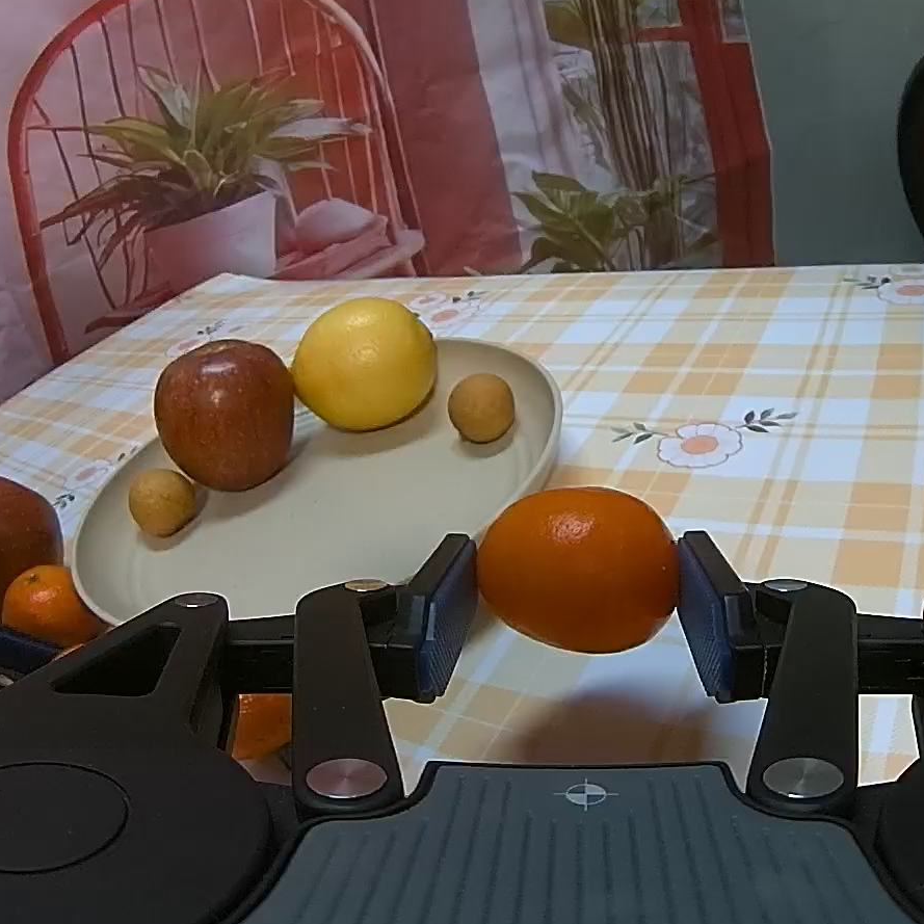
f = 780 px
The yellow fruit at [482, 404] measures 2.6 cm across.
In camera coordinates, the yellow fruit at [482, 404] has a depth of 29.5 cm.
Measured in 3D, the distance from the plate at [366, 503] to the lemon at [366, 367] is 5.7 cm.
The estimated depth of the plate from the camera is 28.0 cm.
